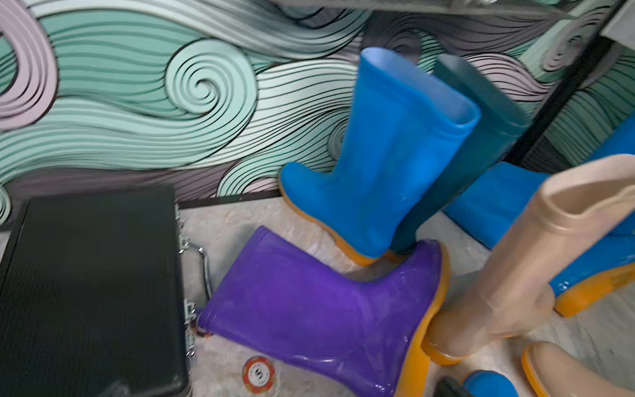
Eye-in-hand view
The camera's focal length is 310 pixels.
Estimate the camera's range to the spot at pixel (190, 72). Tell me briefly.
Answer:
Measured from the camera, the spot at pixel (190, 72) is 433mm away.
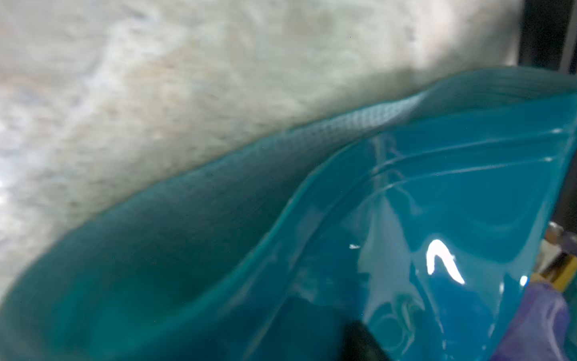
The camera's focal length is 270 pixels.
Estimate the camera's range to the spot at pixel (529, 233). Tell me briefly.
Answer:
Measured from the camera, the spot at pixel (529, 233) is 97mm away.
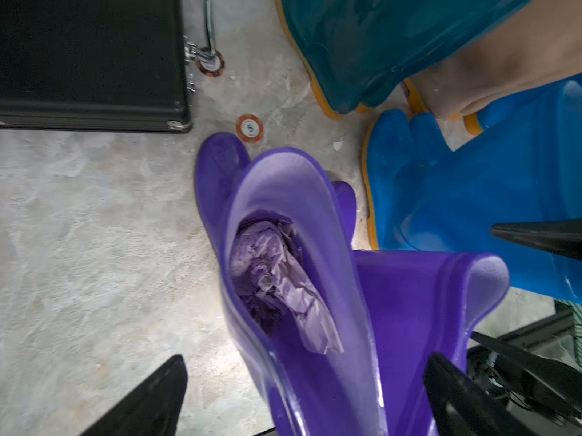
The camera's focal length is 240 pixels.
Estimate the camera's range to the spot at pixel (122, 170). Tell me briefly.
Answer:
Measured from the camera, the spot at pixel (122, 170) is 328mm away.
